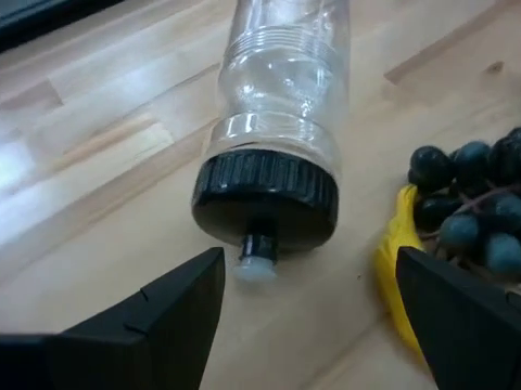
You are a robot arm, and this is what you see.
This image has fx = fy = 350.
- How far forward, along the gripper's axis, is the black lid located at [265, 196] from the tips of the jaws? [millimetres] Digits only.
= 32
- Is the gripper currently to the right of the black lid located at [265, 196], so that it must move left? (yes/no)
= yes
